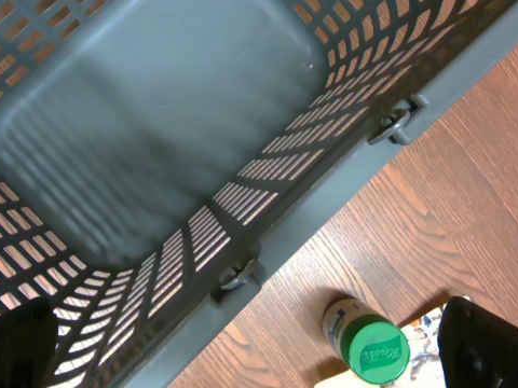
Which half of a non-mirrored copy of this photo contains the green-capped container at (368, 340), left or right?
right
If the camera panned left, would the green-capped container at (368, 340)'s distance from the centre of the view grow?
yes
